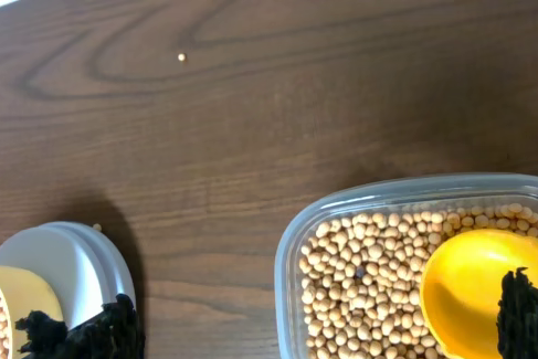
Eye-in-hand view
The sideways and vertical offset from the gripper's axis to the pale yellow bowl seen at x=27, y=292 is 196 millimeters left and 91 millimeters down.
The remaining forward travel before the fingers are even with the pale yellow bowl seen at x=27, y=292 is 122 millimeters.
